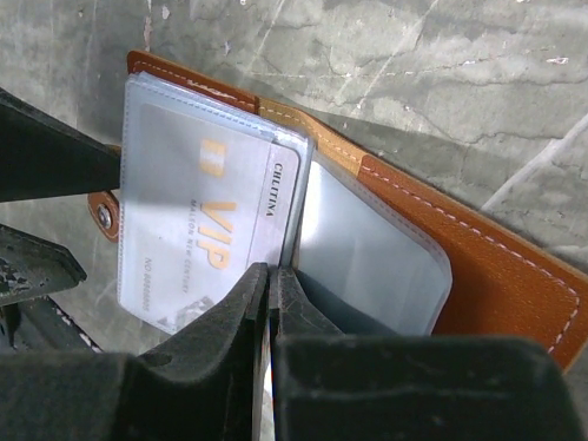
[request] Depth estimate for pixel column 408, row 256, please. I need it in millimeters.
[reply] Approx. 115 mm
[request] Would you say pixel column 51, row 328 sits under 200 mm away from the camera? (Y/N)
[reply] N
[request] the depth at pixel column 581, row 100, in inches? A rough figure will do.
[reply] Approx. 4 in
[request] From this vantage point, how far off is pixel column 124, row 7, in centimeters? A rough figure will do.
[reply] Approx. 17 cm
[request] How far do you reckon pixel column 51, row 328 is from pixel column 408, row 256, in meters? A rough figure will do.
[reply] Approx. 0.28 m
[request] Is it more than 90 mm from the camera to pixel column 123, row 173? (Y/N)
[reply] Y
